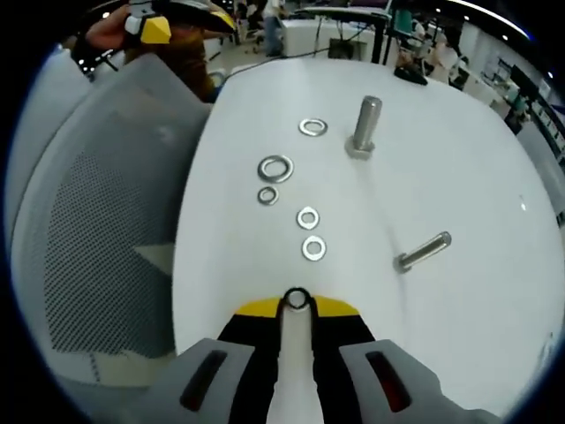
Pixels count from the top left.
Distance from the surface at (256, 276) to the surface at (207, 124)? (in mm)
233 mm
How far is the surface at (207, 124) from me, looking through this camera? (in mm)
239 mm
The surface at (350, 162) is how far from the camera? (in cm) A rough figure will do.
18 cm
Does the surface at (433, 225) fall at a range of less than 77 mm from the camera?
no
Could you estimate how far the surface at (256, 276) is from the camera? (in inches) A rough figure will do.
5 in
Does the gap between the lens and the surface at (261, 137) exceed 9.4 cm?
yes
